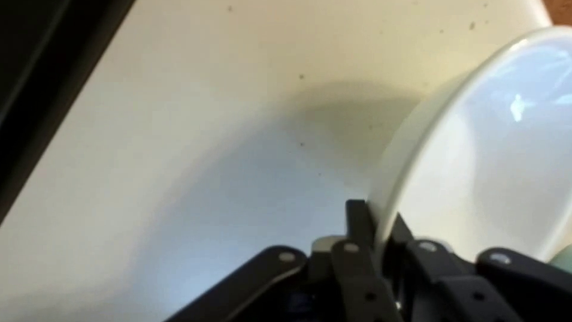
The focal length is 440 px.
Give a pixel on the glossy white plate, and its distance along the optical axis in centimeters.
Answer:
(490,156), 20.9 centimeters

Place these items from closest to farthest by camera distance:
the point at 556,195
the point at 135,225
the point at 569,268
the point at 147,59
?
the point at 147,59 → the point at 135,225 → the point at 556,195 → the point at 569,268

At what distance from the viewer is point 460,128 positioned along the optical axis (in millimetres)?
195

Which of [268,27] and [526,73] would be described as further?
[526,73]

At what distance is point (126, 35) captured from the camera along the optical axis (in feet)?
0.410

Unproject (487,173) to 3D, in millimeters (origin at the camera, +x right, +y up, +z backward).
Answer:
(98, -6, -215)

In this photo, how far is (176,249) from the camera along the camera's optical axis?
0.171 metres

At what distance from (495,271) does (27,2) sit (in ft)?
0.404

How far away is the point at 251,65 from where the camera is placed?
0.485 ft

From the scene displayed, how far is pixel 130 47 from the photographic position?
128 mm

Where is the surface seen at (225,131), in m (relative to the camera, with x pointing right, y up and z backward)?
(-0.021, 0.010, -0.156)

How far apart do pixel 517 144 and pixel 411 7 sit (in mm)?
88

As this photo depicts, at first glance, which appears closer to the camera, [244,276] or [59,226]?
[244,276]

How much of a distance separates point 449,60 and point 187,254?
0.451 ft

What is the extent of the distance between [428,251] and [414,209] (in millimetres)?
84

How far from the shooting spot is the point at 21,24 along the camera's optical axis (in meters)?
0.085

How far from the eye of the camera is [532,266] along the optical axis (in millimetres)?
115

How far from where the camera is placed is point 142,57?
0.427 ft
